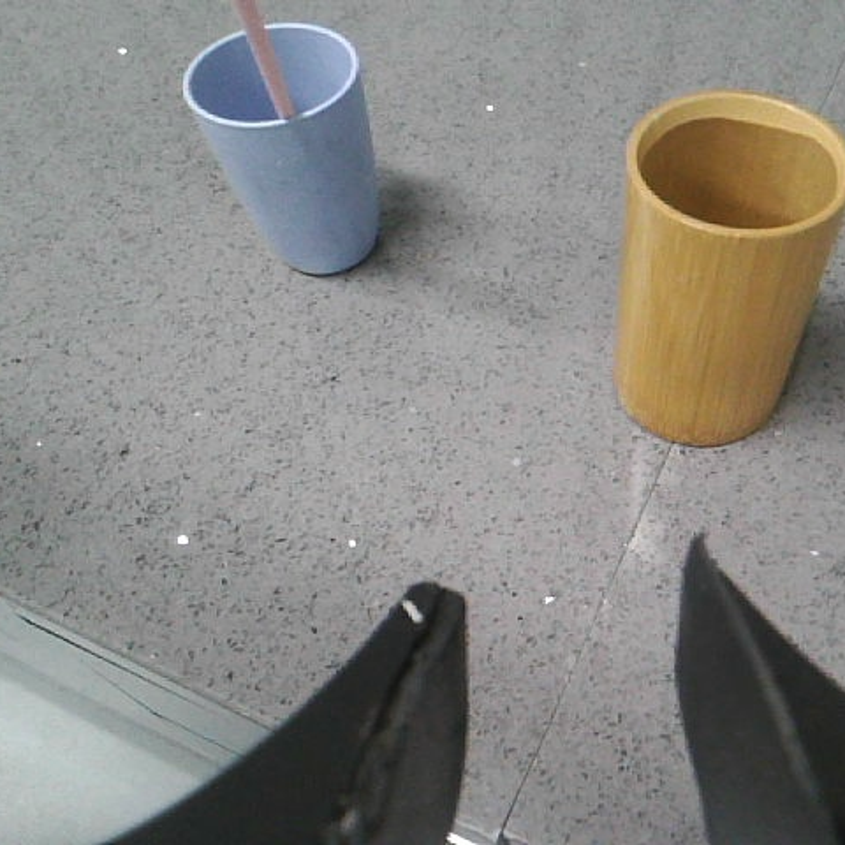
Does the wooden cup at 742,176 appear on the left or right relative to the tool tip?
right

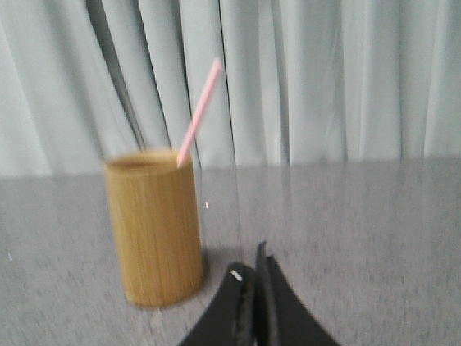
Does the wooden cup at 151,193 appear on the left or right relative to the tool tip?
left

